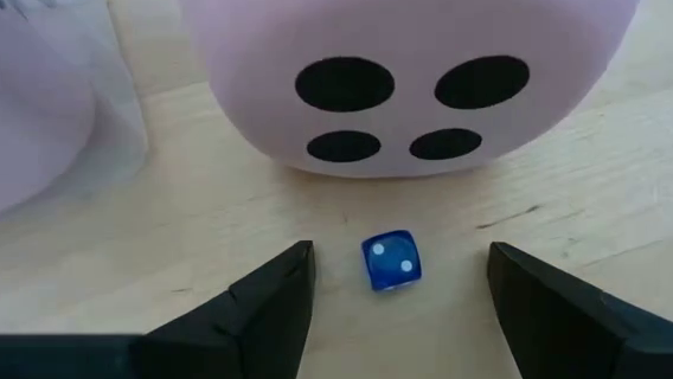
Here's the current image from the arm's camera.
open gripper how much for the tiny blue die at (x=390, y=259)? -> Probably around 0.6 in.
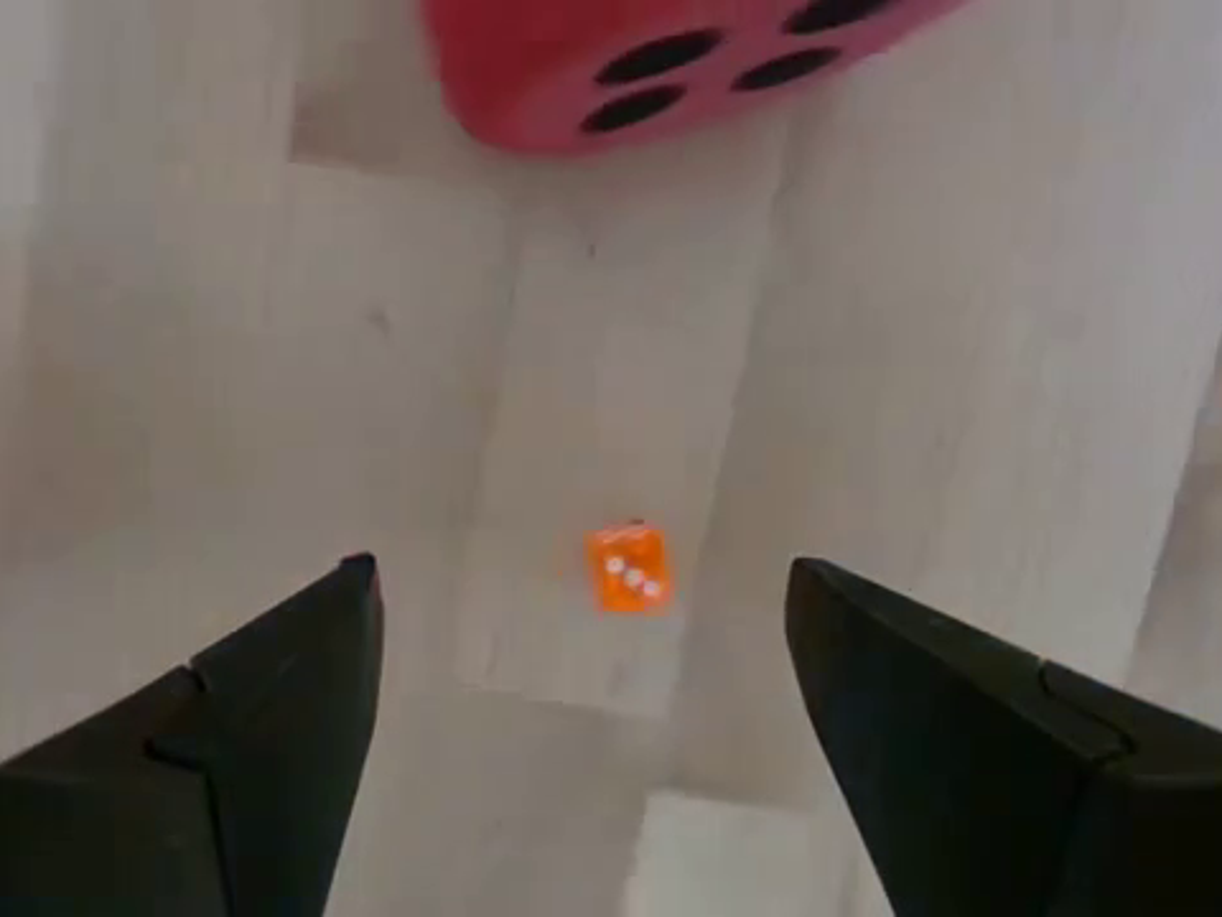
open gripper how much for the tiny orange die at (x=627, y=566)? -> Probably around 0.6 in.
